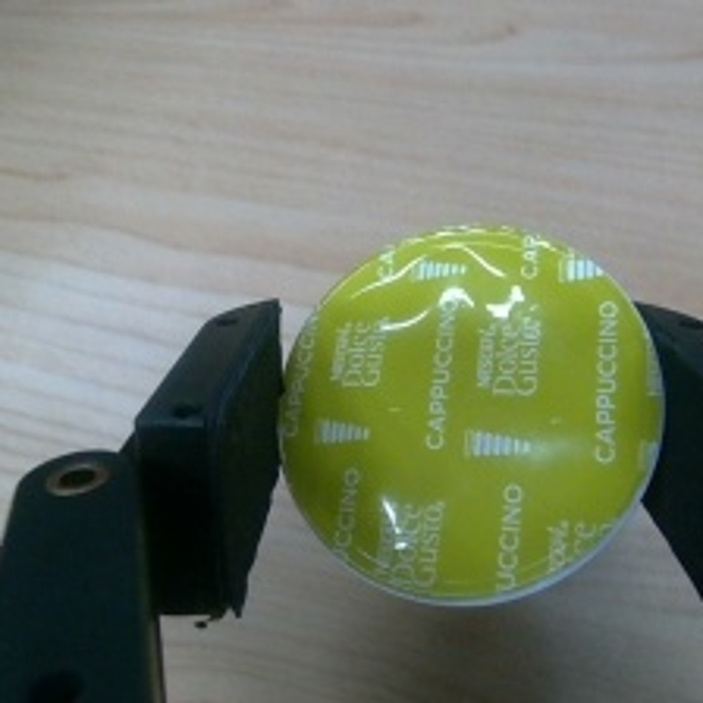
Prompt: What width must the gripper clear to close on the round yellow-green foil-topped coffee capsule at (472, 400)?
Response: 0.047 meters

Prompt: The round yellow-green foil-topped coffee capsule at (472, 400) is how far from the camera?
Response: 0.081 meters

